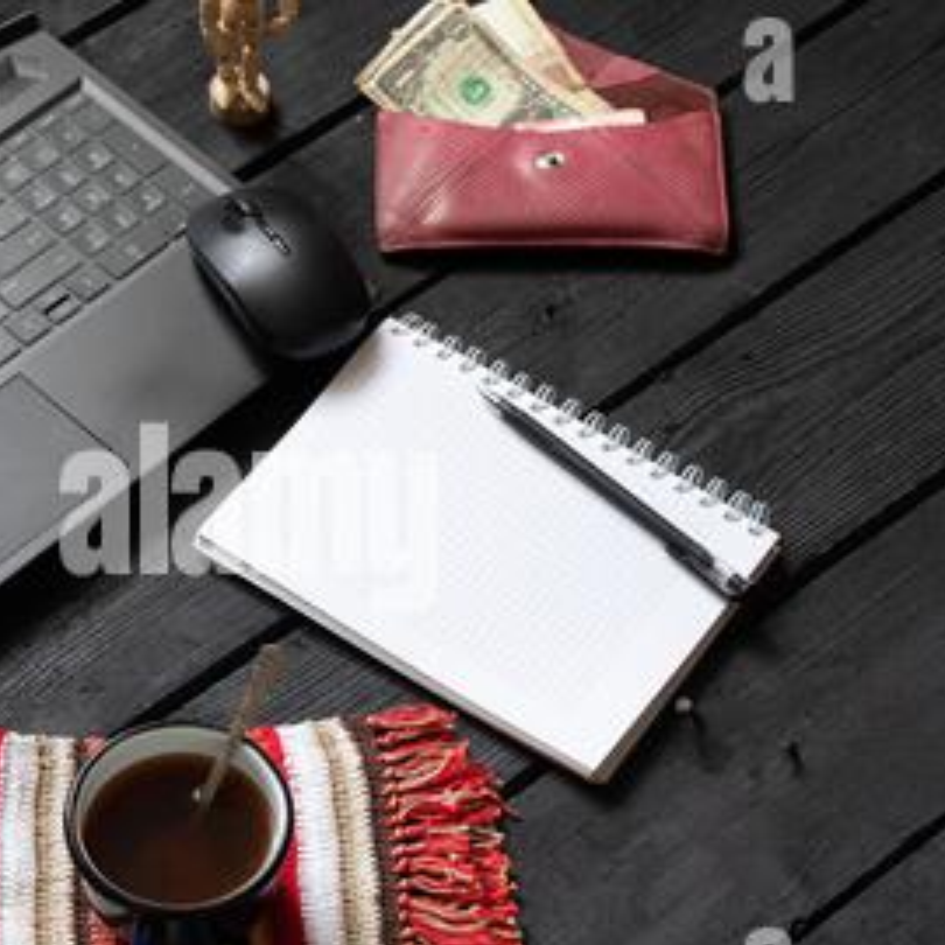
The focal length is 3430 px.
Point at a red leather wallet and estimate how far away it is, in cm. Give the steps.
Location: (561, 173)
Edge pixels: (376, 190), (722, 155)
Span in pixels = √((722 − 376)² + (190 − 155)²) = 348 px
Physical span ≈ 17.0 cm
Depth = focal length × physical span ÷ span in pixels = 3430 × 17.0 ÷ 348 = 167.6 cm
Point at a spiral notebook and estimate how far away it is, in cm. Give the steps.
Location: (491, 547)
Edge pixels: (274, 449), (708, 638)
Span in pixels = √((708 − 274)² + (638 − 449)²) = 473 px
Physical span ≈ 21.7 cm
Depth = focal length × physical span ÷ span in pixels = 3430 × 21.7 ÷ 473 = 157.4 cm
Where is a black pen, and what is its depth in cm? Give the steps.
Location: (621, 498)
Edge pixels: (481, 386), (743, 593)
Span in pixels = √((743 − 481)² + (593 − 386)²) = 334 px
Physical span ≈ 15.2 cm
Depth = focal length × physical span ÷ span in pixels = 3430 × 15.2 ÷ 334 = 156.1 cm
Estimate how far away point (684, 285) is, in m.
1.660
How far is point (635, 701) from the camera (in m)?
1.533
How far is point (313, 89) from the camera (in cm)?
172.9
